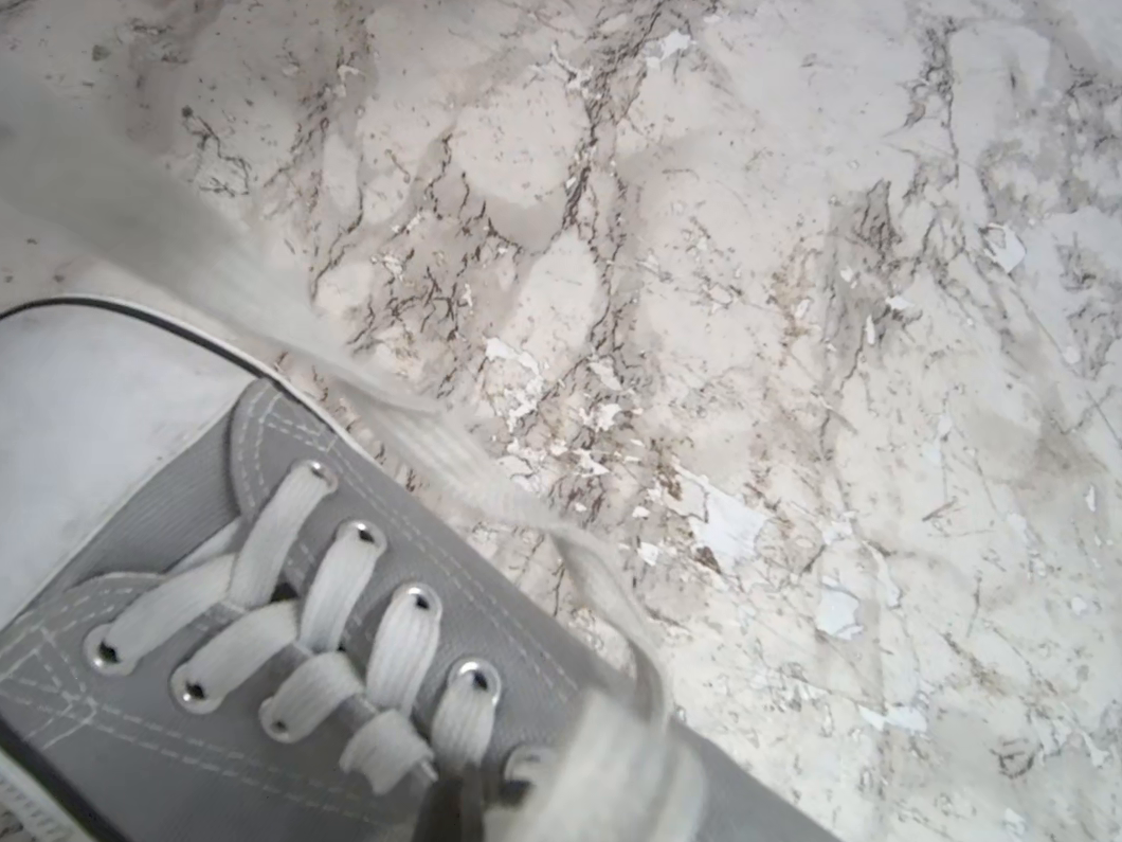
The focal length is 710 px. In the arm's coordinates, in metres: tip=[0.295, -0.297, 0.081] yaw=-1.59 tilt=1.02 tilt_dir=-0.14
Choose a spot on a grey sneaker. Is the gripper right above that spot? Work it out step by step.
Grey sneaker: at (220, 647)
Spot straight below the gripper: (413, 836)
Gap right in the image: about -0.040 m
Gap up in the image: about 0.025 m
Image right, in the arm's axes = (cos(yaw), sin(yaw)) = (cos(-1.59), sin(-1.59)) = (-0.019, -1.000)
Image up, in the arm's axes = (-sin(yaw), cos(yaw)) = (1.000, -0.019)
Move = gap right * image right + gap up * image up = -0.040 * (-0.019, -1.000) + 0.025 * (1.000, -0.019) = (0.026, 0.040) m
Target = tip + move = (0.295, -0.297) + (0.026, 0.040) = (0.321, -0.257) m
Distance to move = sqrt(0.026^2 + 0.040^2) = 0.048 m
Lined up (within 0.02 m)? 0.048 >= 0.02, so no
